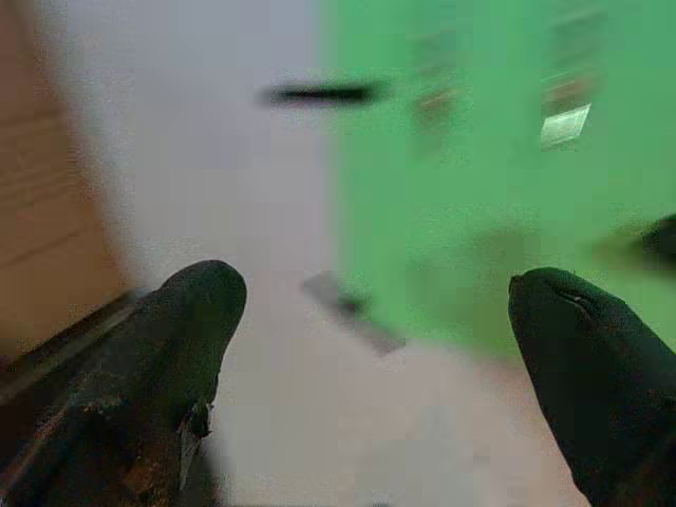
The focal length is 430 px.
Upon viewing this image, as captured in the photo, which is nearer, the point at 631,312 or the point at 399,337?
the point at 631,312

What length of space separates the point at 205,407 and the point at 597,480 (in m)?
0.067

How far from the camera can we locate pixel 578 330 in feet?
0.247

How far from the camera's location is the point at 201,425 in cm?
7.8

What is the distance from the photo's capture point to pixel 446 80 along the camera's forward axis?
0.293 meters

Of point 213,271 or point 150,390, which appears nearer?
point 150,390

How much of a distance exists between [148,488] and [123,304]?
580 millimetres

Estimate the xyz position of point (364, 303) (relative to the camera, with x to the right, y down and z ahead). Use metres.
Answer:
(0.023, 0.049, 0.447)

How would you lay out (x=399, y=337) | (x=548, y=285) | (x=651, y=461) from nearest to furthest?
1. (x=651, y=461)
2. (x=548, y=285)
3. (x=399, y=337)

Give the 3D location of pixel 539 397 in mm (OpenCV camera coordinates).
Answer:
(39, 28, 85)

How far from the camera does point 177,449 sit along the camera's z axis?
0.231ft

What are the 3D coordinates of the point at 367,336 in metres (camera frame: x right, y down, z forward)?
(0.026, 0.087, 0.468)

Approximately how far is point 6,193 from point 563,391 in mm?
565

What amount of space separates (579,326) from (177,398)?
0.069 meters

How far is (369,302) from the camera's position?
444 mm

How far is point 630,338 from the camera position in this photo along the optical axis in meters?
0.069

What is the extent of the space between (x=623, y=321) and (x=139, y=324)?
0.081 meters

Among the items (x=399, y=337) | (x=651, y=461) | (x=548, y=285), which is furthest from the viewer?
(x=399, y=337)

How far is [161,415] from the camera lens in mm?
65

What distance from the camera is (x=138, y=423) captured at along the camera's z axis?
6.0 cm

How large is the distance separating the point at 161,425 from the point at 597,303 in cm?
7.6

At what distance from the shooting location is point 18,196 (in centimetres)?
47.2

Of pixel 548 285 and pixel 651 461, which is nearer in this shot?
pixel 651 461
